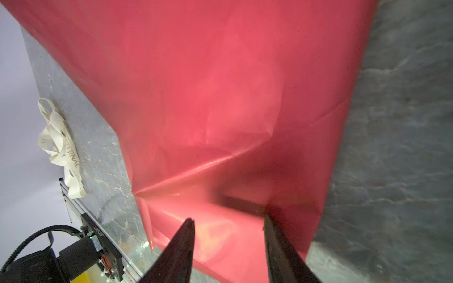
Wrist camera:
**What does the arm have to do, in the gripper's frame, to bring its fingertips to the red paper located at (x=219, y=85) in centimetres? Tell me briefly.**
Should be 0.3 cm left, 7.3 cm up and 2.2 cm forward.

